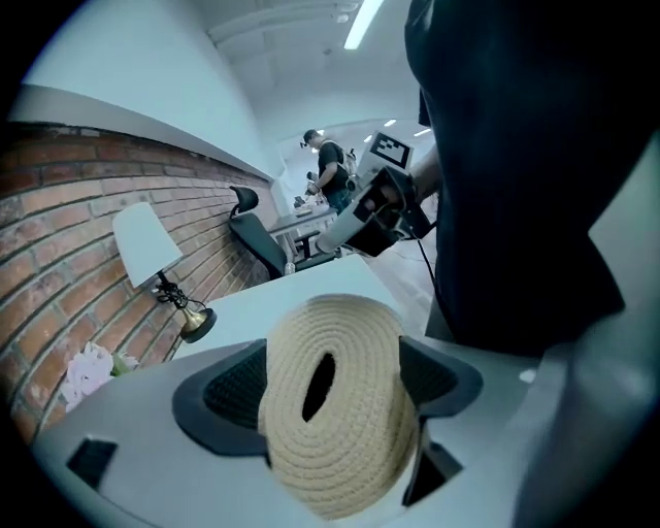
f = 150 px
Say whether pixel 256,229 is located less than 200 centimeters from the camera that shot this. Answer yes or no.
Yes.

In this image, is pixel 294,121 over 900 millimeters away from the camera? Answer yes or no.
Yes.

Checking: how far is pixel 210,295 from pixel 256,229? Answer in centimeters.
59.2

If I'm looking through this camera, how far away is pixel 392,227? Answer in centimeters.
23.2

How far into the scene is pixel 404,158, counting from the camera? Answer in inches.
7.2

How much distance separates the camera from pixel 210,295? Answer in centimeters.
55.9

